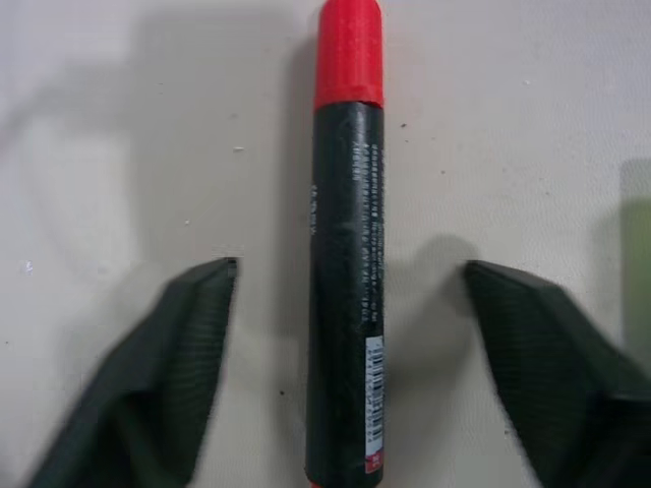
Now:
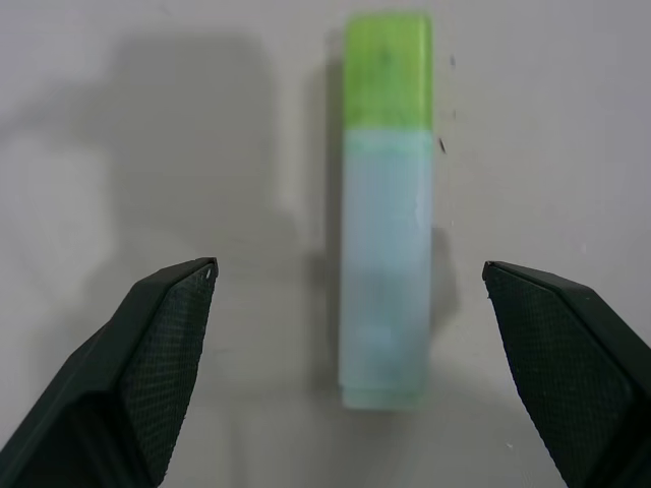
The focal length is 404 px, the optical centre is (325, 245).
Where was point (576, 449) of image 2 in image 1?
on the gripper
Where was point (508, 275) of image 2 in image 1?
on the gripper
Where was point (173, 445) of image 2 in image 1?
on the gripper
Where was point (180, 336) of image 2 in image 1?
on the gripper
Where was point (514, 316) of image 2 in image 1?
on the gripper
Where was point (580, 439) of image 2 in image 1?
on the gripper
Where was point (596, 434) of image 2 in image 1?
on the gripper
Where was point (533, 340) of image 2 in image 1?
on the gripper
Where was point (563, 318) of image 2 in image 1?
on the gripper
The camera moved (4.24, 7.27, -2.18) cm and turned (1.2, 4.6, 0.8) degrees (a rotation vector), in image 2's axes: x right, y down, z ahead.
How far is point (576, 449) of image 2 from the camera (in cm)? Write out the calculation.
Same point in image 1: it moves with the camera, so can't triangulate
Depth ≈ 6.8 cm
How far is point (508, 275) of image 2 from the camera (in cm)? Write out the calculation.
Same point in image 1: it moves with the camera, so can't triangulate
Depth ≈ 8.8 cm
